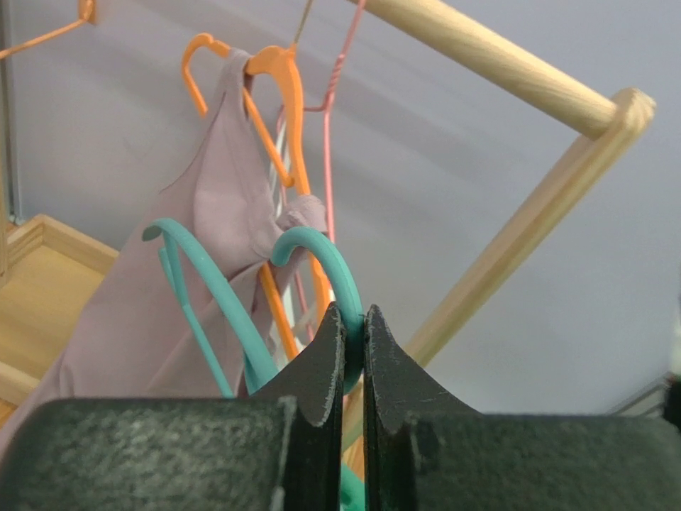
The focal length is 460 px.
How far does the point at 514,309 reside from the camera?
64.1cm

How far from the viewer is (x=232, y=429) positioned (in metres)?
0.033

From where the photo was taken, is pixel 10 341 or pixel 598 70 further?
pixel 10 341

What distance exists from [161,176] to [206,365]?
361 mm

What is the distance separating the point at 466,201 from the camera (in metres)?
0.564

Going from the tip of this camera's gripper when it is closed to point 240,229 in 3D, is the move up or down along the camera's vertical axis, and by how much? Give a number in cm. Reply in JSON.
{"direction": "up", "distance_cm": 4.1}

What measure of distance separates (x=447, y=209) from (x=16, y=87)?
603mm

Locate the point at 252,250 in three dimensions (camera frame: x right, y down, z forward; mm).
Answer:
(-67, -3, 356)

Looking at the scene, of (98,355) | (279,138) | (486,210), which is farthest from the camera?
(486,210)

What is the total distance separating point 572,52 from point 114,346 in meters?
0.563

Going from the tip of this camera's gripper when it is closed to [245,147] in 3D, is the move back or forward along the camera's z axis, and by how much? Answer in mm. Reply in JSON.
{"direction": "forward", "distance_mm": 255}

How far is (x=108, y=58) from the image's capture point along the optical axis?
58.3 cm

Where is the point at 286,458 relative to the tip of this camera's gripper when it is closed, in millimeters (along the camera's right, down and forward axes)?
(-9, -5, -114)

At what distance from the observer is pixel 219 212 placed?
15.38 inches

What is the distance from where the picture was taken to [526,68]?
1.012 feet

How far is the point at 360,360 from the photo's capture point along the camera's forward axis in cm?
10.1

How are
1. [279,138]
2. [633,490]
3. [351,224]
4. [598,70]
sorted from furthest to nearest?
1. [351,224]
2. [598,70]
3. [279,138]
4. [633,490]

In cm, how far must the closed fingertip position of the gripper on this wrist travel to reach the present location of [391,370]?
5.5

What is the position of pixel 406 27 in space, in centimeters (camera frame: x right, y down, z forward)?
(4.5, -15.7, 31.4)

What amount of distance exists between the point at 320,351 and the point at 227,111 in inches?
14.25

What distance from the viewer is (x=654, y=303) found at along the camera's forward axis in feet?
1.890

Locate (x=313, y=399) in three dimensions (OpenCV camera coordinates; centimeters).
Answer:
(-0.5, 2.5, 7.9)

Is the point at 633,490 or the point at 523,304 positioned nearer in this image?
the point at 633,490

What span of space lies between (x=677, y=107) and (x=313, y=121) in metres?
0.388

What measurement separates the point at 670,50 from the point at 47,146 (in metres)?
0.787

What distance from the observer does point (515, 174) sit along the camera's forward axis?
20.84 inches

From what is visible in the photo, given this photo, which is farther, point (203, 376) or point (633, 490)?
point (203, 376)
